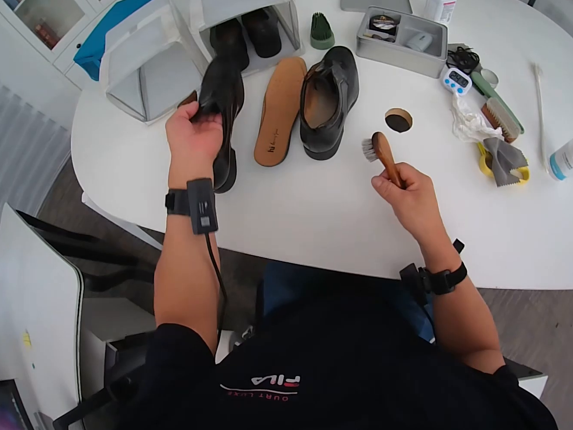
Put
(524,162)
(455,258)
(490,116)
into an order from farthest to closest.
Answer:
(490,116) → (524,162) → (455,258)

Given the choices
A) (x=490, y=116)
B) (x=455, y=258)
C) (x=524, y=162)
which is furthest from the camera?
(x=490, y=116)

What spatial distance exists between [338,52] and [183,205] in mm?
479

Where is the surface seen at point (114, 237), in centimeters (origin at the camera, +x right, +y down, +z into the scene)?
(-105.3, 14.9, 137.4)

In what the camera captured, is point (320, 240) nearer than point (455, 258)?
No

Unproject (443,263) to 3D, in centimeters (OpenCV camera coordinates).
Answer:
(22.6, 7.4, 33.2)

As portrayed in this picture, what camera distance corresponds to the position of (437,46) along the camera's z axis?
51.7 centimetres

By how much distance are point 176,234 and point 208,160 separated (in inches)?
4.61

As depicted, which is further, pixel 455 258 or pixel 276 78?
pixel 276 78

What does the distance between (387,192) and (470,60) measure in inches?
19.99

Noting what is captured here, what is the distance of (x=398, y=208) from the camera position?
1.155 ft

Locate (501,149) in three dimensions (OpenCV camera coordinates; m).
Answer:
(0.451, -0.132, 0.409)

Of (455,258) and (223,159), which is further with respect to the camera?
(223,159)

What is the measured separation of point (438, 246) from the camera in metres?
0.334

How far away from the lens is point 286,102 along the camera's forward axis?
1.760 feet

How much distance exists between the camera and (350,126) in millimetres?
509

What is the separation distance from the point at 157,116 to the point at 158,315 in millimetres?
506

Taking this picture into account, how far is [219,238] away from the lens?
18.24 inches

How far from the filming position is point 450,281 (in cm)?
32.8

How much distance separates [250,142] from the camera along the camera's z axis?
1.729 feet

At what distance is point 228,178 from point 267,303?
13.49 inches

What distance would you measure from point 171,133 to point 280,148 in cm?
22.1

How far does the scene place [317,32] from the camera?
0.536m
